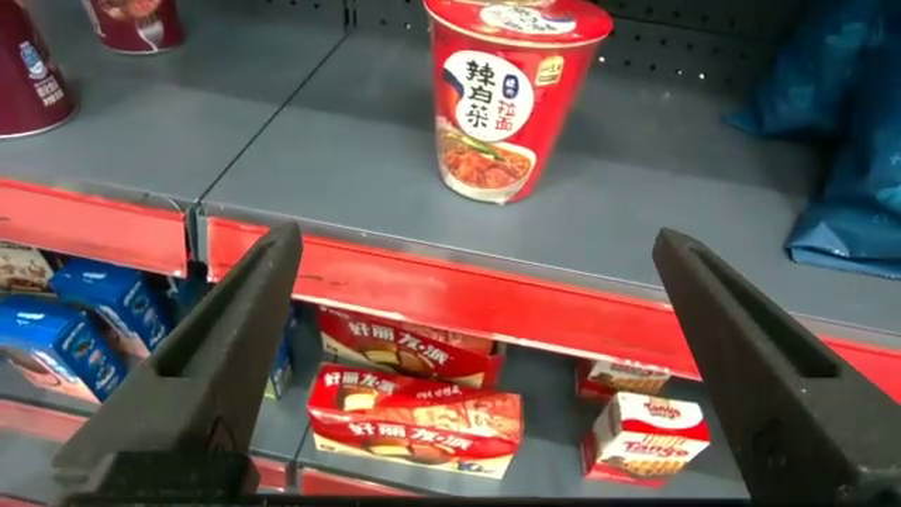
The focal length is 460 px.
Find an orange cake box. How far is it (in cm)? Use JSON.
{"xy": [437, 424], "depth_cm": 53.7}
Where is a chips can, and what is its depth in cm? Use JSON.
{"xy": [135, 23], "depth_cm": 38.3}
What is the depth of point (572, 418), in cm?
66.6
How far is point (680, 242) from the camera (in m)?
0.11
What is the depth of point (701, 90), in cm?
45.9
